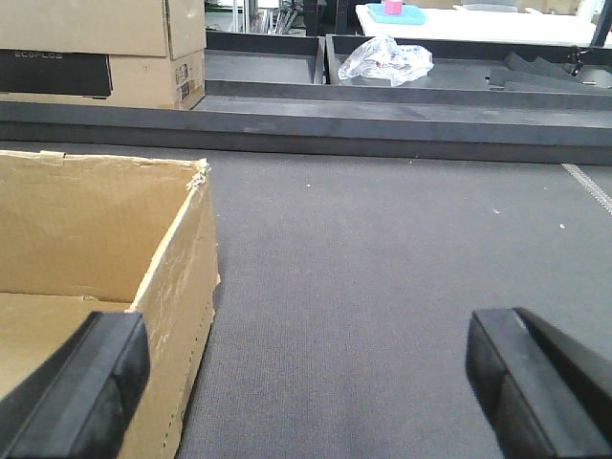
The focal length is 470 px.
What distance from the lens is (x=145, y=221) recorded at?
0.47 meters

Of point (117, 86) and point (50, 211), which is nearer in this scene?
point (50, 211)

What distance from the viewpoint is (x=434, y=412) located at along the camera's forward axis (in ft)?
1.44

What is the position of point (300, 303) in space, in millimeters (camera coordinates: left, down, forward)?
(6, 109, 566)

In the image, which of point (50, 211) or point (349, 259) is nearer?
point (50, 211)

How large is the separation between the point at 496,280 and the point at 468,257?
53 millimetres

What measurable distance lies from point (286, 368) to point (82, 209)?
25.7 cm

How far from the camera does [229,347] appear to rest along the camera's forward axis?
50.5cm

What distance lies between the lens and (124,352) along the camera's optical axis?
0.09 meters

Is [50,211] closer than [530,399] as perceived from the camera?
No

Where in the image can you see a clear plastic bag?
(387,58)

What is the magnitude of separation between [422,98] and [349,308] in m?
0.70

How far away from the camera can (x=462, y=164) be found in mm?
908

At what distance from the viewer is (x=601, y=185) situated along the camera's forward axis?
844 mm

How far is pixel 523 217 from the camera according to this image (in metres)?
0.75

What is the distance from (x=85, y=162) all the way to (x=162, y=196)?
7.4 cm

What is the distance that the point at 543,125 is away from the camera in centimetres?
90.9

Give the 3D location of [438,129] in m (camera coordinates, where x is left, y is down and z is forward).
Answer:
(-0.256, -0.162, 0.912)

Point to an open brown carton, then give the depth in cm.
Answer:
[97, 220], 47.4 cm
